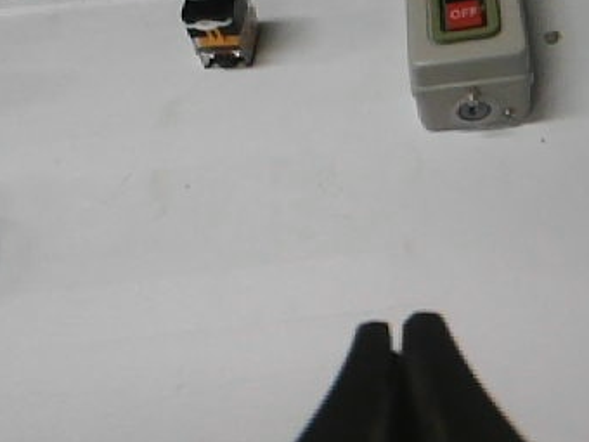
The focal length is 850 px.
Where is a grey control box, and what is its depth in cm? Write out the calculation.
Position in the image: (465, 26)
Endpoints: (408, 38), (524, 22)
Size in pixels = sqrt((524 - 408)**2 + (38 - 22)**2) = 117 px
True size ~ 5.6 cm
Depth = focal length * true size / size in pixels = 850 * 5.6 / 117 = 40.7 cm
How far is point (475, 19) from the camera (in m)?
0.408
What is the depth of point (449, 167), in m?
0.421
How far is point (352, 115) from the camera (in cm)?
45.3
